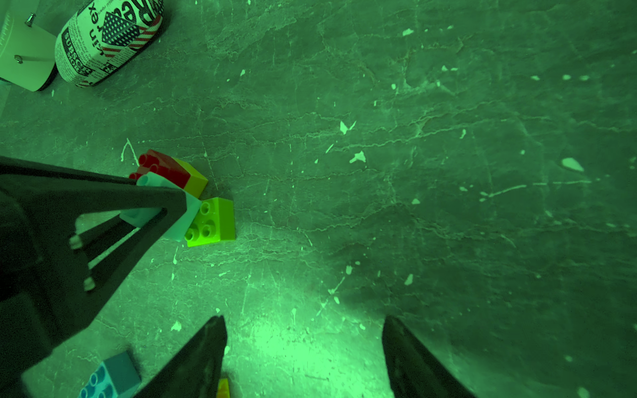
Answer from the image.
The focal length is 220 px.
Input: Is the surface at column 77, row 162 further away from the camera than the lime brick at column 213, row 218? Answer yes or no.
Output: yes
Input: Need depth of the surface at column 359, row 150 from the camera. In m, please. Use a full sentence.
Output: The range from the camera to the surface at column 359, row 150 is 0.158 m.
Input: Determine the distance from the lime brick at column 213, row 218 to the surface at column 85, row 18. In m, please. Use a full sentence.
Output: Taking depth into account, the lime brick at column 213, row 218 and the surface at column 85, row 18 are 0.265 m apart.
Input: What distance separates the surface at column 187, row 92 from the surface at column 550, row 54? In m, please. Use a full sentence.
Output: The segment joining the surface at column 187, row 92 and the surface at column 550, row 54 has a length of 0.278 m.
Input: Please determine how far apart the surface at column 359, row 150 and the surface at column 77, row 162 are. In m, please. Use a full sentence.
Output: The direct distance between the surface at column 359, row 150 and the surface at column 77, row 162 works out to 0.336 m.
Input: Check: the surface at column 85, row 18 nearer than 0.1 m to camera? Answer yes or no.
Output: no
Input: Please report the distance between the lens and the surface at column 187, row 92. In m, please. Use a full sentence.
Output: The surface at column 187, row 92 is at a depth of 0.224 m.
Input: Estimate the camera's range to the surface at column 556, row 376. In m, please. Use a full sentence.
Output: Looking through the camera, the surface at column 556, row 376 is about 0.110 m away.
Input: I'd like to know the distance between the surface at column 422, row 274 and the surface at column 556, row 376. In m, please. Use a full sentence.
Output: The surface at column 556, row 376 lies at a distance from the surface at column 422, row 274 of about 0.070 m.
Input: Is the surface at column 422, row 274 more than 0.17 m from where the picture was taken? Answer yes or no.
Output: no
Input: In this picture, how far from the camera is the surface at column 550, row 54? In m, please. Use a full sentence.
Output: By my estimate, the surface at column 550, row 54 is 0.129 m from the camera.
